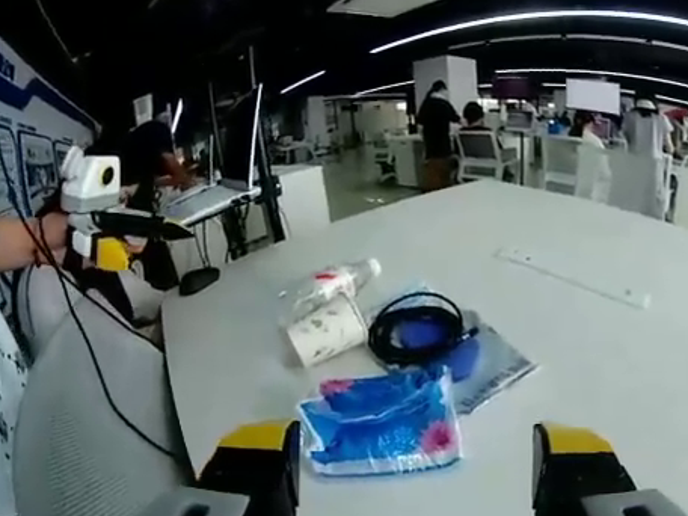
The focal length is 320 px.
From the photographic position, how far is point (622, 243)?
505mm

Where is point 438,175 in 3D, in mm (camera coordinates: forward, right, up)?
(3565, 1078, 991)

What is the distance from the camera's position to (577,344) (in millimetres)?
295

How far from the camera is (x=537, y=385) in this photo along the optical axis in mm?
262

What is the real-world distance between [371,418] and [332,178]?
499.2 cm

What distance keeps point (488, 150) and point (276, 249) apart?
8.483 feet

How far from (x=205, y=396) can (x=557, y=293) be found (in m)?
0.513

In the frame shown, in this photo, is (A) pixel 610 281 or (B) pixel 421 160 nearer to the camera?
(A) pixel 610 281

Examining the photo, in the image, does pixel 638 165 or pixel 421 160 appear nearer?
pixel 638 165

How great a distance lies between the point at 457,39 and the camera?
441.7cm

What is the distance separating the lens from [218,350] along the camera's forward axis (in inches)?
16.87

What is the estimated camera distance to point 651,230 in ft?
1.782

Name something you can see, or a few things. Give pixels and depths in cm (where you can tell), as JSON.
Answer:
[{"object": "booklet", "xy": [495, 362], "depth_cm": 29.5}, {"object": "cup", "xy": [329, 331], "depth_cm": 34.6}, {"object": "bottle", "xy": [325, 285], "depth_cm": 44.4}, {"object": "long white strip", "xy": [571, 278], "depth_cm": 42.8}, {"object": "cable coil", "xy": [414, 328]}, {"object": "grey mesh chair", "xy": [80, 418]}]

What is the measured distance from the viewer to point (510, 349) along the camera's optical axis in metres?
0.305

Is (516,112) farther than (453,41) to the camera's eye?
No

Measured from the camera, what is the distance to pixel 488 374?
0.283m

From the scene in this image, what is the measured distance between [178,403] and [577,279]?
2.032 ft

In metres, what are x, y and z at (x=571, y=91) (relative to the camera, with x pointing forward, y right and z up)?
(2.325, 2.180, 1.824)
